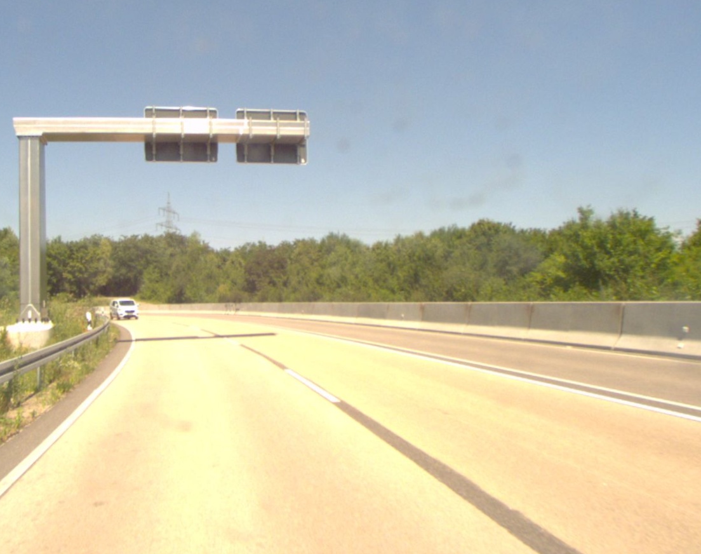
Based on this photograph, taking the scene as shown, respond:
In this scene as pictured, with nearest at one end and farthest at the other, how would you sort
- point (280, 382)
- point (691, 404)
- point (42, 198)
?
point (691, 404) → point (280, 382) → point (42, 198)

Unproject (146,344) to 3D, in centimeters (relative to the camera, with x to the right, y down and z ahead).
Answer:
(-795, 261, 2114)

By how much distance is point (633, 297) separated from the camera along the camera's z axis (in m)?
22.6

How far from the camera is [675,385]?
10.9 meters

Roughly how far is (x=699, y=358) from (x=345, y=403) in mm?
8058

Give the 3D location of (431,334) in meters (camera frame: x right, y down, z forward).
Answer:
(2.76, 2.22, 23.37)

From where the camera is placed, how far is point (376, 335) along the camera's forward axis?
75.9ft

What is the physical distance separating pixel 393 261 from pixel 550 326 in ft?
205

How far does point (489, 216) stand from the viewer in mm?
67980

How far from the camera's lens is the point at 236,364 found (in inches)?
563

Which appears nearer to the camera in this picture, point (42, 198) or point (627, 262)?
point (42, 198)

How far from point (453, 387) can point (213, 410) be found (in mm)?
4333

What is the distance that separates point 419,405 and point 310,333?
53.7ft

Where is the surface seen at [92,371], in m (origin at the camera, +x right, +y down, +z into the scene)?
(-6.02, 2.20, 12.39)

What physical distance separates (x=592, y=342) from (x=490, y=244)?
4977cm

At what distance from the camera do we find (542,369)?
42.2 ft

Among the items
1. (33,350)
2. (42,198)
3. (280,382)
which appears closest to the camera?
(280,382)

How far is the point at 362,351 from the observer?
56.3ft

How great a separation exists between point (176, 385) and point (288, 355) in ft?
19.2

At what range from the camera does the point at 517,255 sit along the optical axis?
187 feet

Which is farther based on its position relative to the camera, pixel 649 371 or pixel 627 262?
pixel 627 262

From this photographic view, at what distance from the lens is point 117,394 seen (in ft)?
32.2

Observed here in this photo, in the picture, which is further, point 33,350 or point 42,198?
point 42,198
